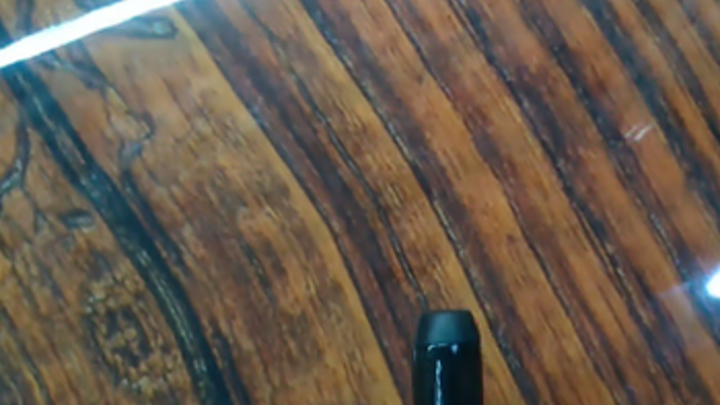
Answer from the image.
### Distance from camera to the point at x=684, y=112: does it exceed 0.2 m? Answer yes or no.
Yes

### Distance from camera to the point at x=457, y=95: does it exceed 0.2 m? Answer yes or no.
Yes

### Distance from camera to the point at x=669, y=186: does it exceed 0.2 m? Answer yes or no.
Yes

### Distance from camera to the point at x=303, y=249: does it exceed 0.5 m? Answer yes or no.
No

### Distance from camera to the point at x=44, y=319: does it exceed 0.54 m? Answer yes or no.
No

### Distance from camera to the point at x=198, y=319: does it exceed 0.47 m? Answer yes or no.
No

